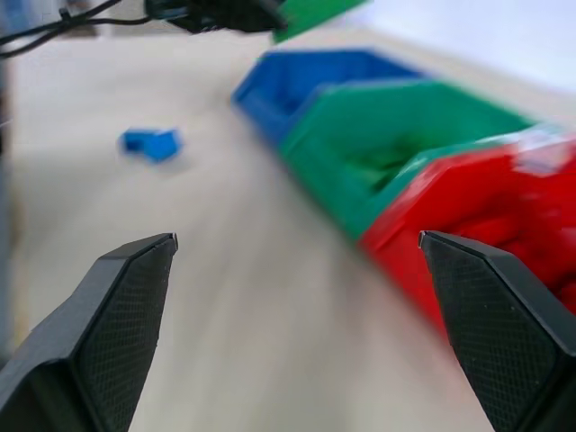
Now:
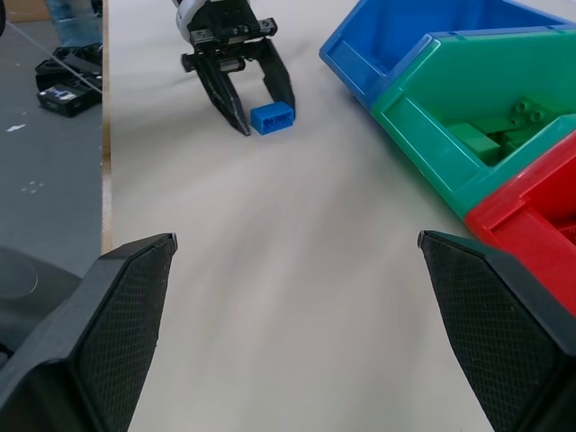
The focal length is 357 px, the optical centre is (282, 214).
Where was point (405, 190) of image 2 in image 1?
[311, 219]
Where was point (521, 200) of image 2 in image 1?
[398, 222]
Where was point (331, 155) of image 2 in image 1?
[244, 191]
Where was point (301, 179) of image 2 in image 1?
[216, 215]
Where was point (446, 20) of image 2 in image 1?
[341, 70]
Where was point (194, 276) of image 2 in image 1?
hidden
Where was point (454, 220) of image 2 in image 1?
[353, 243]
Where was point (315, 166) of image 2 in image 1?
[229, 202]
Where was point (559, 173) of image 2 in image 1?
[423, 198]
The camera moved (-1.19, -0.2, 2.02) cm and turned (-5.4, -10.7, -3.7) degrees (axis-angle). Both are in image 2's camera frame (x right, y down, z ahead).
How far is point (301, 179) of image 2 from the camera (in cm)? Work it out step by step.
Match in image 1: (216, 215)
Lens distortion: small
With the camera's turn undone = (216, 215) rotated by (5.4, 10.7, 3.7) degrees = (284, 179)
Parallax in x = 284 − 301 = -17 px
Pixels from centre = 284 − 282 = 2 px
Depth = (focal length × move right − pixels from centre × move ahead) ÷ parallax = (357 × (-1.19) − 2 × 2.02) ÷ (-17) = (-424.83 − 4.04) ÷ (-17) = -428.87 ÷ (-17) = 25.2 cm
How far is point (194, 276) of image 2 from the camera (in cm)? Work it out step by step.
Match in image 1: hidden, so can't triangulate
Depth by eye ≈ 19.6 cm
